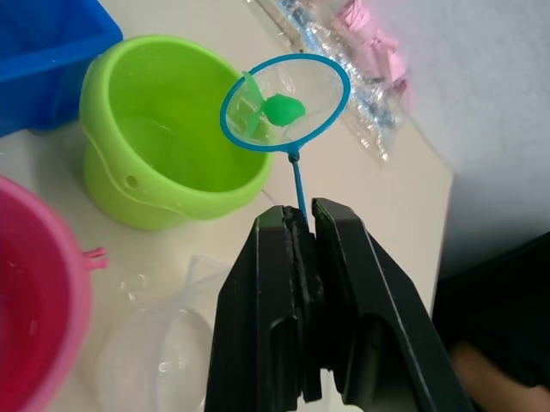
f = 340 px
depth reading for the green bucket at <164, 164>	26.5 cm.
the spot at <381, 29> depth (from camera)	55.9 cm.
the green bucket at <164, 164> distance from the spot at <238, 297>	22.4 cm.
the spot at <443, 19> z-depth	52.5 cm.
the spot at <361, 106> or the spot at <367, 271> farther away	The spot at <361, 106>.
the spot at <430, 26> vs the spot at <68, 22> depth delta	32.0 cm.
the spot at <430, 26> to the spot at <443, 19> straight line	2.0 cm.
the spot at <238, 297> camera distance	6.2 cm.
